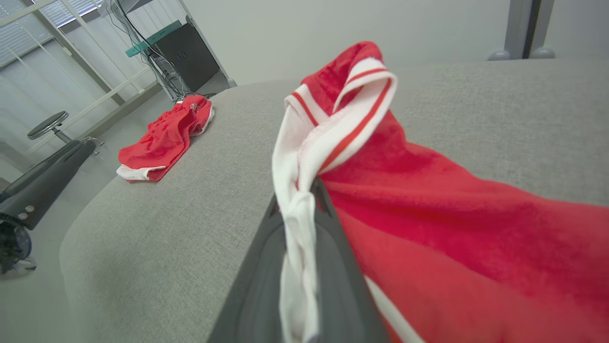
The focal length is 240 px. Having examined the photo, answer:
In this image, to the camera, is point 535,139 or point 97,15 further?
point 97,15

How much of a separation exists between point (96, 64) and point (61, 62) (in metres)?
0.274

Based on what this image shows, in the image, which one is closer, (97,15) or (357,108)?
(357,108)

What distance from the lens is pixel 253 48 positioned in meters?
0.840

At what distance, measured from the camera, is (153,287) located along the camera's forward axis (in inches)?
8.39

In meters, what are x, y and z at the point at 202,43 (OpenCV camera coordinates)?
(-0.846, -1.055, 1.947)

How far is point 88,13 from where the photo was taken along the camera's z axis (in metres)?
2.055

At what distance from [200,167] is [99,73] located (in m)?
2.855

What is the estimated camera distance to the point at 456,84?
0.806 ft

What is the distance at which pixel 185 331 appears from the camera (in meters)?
0.170

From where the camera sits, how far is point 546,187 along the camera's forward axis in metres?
0.135

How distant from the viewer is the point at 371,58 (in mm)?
108

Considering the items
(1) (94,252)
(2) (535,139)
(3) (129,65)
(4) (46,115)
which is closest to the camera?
(2) (535,139)

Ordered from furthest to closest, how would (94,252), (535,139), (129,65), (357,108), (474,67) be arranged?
(129,65) → (94,252) → (474,67) → (535,139) → (357,108)

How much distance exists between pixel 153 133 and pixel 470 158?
49.3 cm

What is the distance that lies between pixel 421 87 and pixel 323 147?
0.226 m

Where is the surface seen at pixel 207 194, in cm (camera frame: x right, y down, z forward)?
(-11.0, 3.1, 26.8)

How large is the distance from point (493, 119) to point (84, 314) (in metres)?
0.445

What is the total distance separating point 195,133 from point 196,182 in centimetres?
13.9

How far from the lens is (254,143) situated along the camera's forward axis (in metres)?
0.306

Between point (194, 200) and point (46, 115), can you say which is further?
point (46, 115)

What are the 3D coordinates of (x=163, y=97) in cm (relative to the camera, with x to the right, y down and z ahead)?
(-140.7, -70.8, 232.0)

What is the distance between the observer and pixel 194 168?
323 mm
